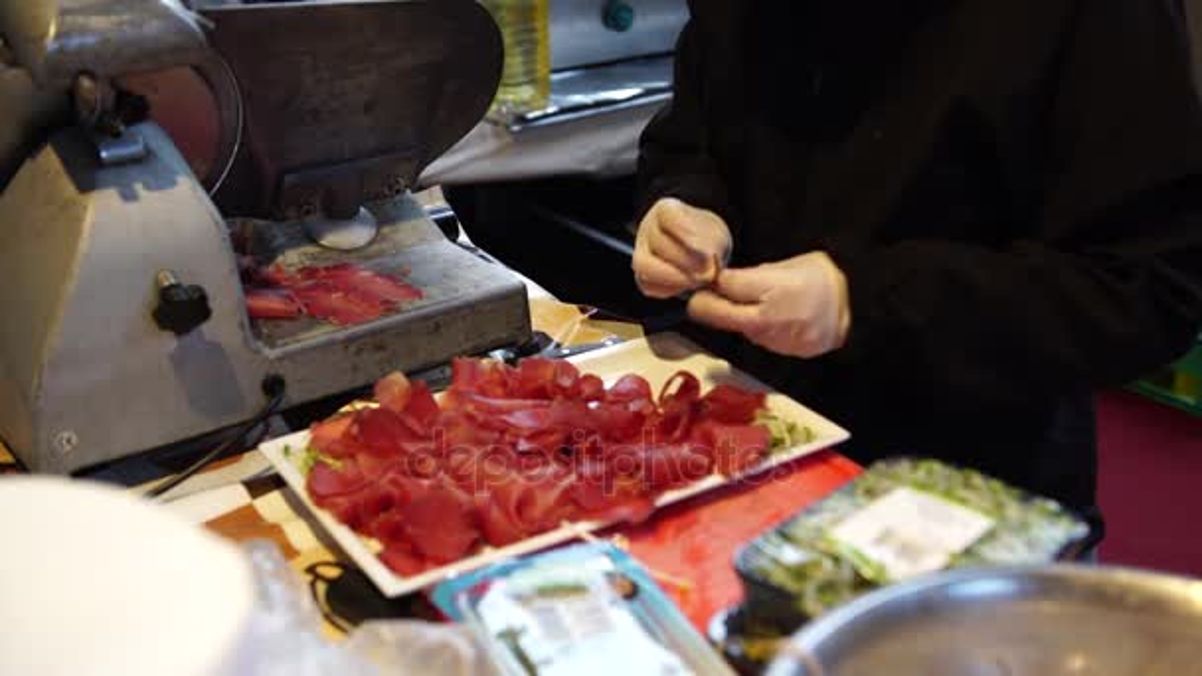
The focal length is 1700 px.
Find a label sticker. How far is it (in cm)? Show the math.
Pixel: (912, 532)
Edge pixels: (831, 534), (993, 524)
Size in the image = √((993 − 831)² + (534 − 524)²) = 162 px
True size ≈ 8.8 cm
Depth = focal length × true size / size in the image = 1700 × 8.8 / 162 = 92.3 cm
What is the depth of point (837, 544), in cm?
91.4
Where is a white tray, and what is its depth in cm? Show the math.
Pixel: (592, 362)
Edge pixels: (327, 528), (781, 394)
Size in the image = √((781 − 327)² + (528 − 394)²) = 473 px
True size ≈ 35.4 cm
Depth = focal length × true size / size in the image = 1700 × 35.4 / 473 = 127.2 cm
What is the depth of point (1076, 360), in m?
1.068
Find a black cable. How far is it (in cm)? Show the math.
Pixel: (257, 420)
Edge pixels: (147, 497), (283, 388)
Size in the image = √((283 − 147)² + (497 − 388)²) = 174 px
True size ≈ 12.2 cm
Depth = focal length × true size / size in the image = 1700 × 12.2 / 174 = 119.2 cm
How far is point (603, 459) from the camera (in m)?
1.107
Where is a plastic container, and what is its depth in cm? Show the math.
Pixel: (894, 538)
Edge pixels: (740, 578), (1056, 503)
Size in the image = √((1056 − 740)² + (578 − 503)²) = 325 px
True size ≈ 17.7 cm
Depth = focal length × true size / size in the image = 1700 × 17.7 / 325 = 92.6 cm
